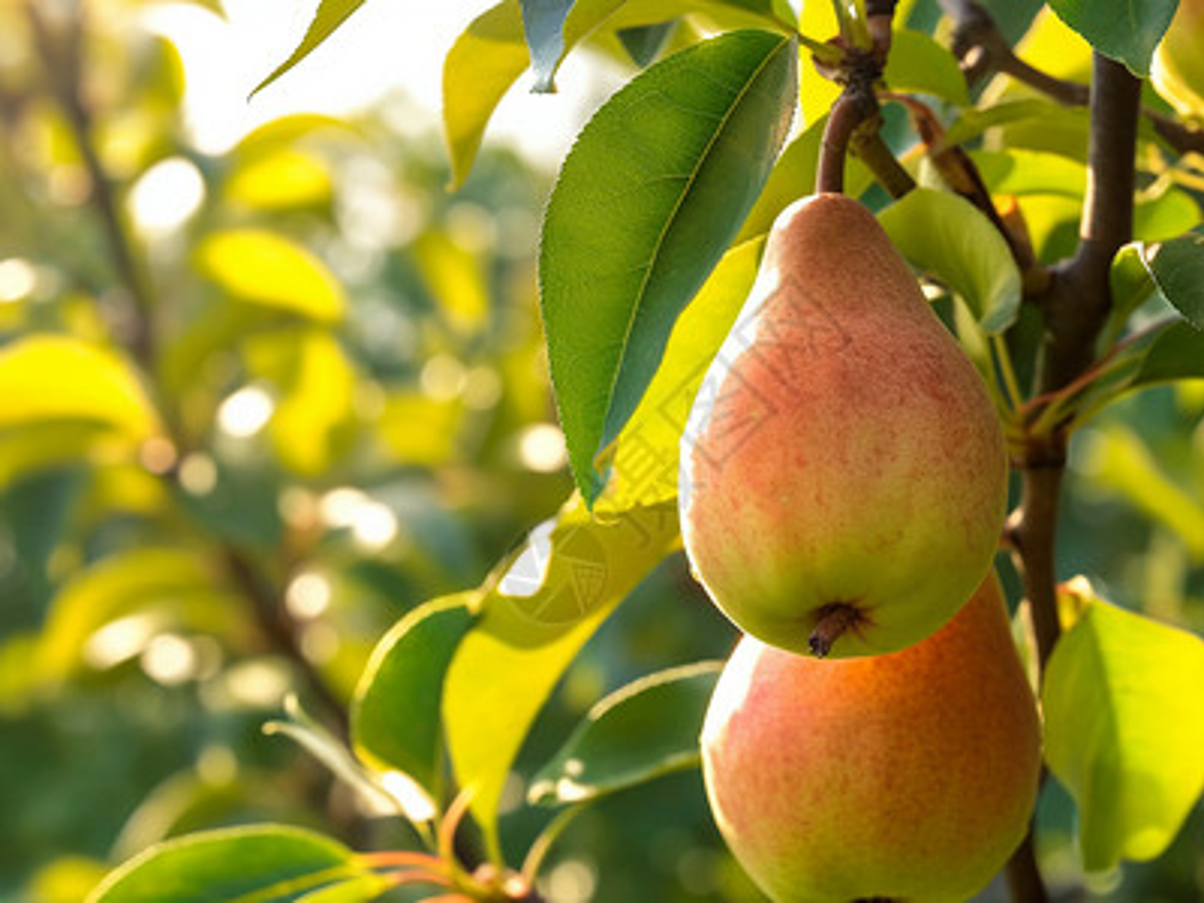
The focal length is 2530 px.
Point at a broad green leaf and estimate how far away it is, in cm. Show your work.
Position in the image: (648, 224)
Opposite edges: (576, 483), (744, 31)
Apparent size = √((744 − 576)² + (483 − 31)²) = 482 px
True size ≈ 10.3 cm
Distance from the camera = focal length × true size / apparent size = 2530 × 10.3 / 482 = 54.1 cm
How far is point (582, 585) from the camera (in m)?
0.629
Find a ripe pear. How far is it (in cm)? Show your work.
Position in the image: (841, 446)
Opposite edges: (829, 194), (847, 651)
Apparent size = √((847 − 829)² + (651 − 194)²) = 457 px
True size ≈ 9.0 cm
Distance from the camera = focal length × true size / apparent size = 2530 × 9.0 / 457 = 49.8 cm
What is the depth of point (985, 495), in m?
0.493
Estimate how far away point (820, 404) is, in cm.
49.1
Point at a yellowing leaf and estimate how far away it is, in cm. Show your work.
Position in the image: (1130, 729)
Opposite edges: (1127, 612), (1136, 859)
Apparent size = √((1136 − 1127)² + (859 − 612)²) = 247 px
True size ≈ 6.1 cm
Distance from the camera = focal length × true size / apparent size = 2530 × 6.1 / 247 = 62.5 cm
